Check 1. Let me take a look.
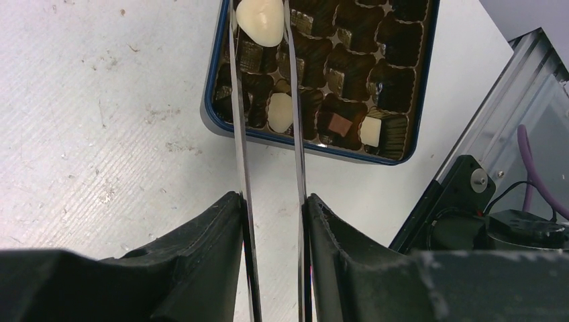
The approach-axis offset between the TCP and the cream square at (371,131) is 12.5 cm.
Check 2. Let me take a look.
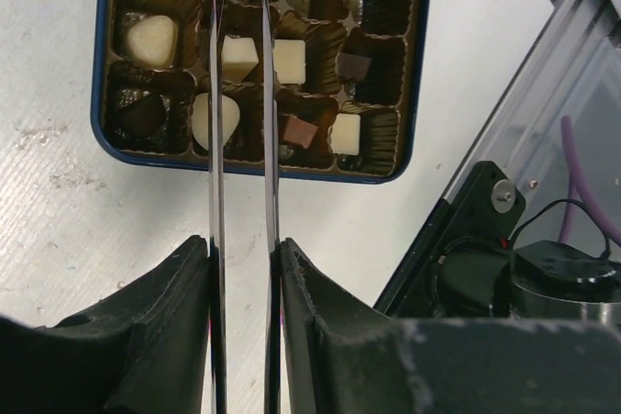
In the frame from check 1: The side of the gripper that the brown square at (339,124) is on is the right.
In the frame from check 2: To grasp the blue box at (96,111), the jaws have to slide left.
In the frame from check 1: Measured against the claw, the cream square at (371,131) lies right.
